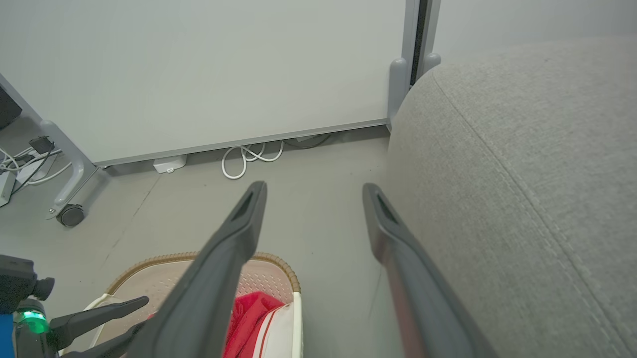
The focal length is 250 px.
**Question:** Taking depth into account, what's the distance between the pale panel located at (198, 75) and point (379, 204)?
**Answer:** The pale panel located at (198, 75) and point (379, 204) sit about 24.5 inches from each other.

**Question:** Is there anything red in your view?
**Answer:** Yes, in the basket.

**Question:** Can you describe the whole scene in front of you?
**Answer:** I'm looking down at a grey floor with a large pale panel standing across the back and white cables lying near its lower edge. A grey fabric-covered piece of furniture fills the right side, and a basket holding red and white material sits at the bottom. My two dark gripper fingers reach into the view from below.

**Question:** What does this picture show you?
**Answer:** It shows my gripper fingers above a grey floor, with a basket below, a grey fabric-covered piece of furniture on the right and a large pale panel behind.

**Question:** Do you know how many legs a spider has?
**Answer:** A spider has eight legs.

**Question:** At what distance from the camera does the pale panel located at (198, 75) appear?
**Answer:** The range from the camera to the pale panel located at (198, 75) is 22.5 inches.

